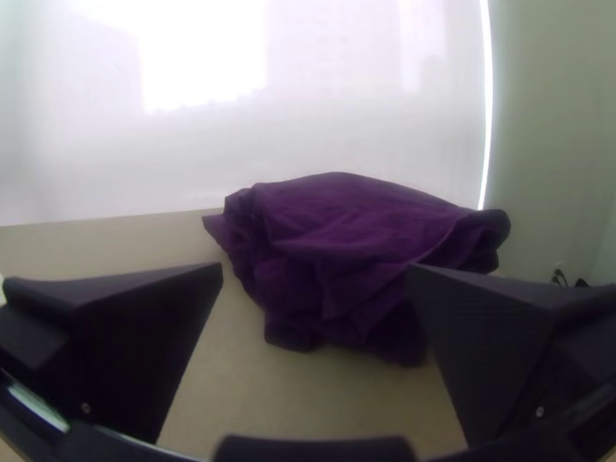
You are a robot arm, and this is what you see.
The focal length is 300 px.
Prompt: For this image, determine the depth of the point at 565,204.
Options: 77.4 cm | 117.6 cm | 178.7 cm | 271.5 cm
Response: 77.4 cm

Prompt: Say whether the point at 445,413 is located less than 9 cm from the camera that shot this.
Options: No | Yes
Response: No

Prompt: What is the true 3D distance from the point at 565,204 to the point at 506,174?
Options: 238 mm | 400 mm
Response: 400 mm

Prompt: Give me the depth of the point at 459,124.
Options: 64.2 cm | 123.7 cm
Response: 64.2 cm

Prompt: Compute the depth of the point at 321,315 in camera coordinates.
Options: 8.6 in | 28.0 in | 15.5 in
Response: 8.6 in

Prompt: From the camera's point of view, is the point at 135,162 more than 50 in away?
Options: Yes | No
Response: No

